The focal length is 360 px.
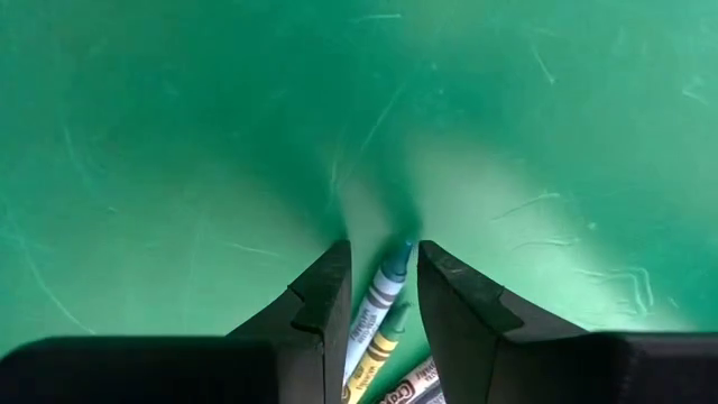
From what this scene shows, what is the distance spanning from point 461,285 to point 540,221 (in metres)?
0.052

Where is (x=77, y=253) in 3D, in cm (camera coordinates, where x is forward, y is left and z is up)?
(10.0, 7.8, -1.5)

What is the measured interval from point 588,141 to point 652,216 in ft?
0.139

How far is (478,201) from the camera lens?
4.22 inches

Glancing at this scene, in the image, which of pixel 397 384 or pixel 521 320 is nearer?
pixel 521 320

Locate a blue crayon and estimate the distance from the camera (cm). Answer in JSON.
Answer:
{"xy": [381, 294], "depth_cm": 11.3}

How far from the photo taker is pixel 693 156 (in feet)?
0.355

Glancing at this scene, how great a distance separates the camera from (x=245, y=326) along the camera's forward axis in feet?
0.199

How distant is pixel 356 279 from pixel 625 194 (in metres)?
0.088

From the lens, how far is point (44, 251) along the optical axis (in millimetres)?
99

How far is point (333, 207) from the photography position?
10.2cm

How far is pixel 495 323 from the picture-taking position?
0.205 ft

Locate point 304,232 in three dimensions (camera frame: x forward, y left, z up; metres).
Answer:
(0.106, 0.016, -0.009)

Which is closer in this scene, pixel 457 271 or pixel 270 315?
pixel 270 315

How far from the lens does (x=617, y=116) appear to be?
98 mm

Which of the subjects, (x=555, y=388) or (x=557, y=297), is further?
(x=557, y=297)

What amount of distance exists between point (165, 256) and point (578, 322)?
0.493 ft

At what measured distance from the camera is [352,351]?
0.402 ft
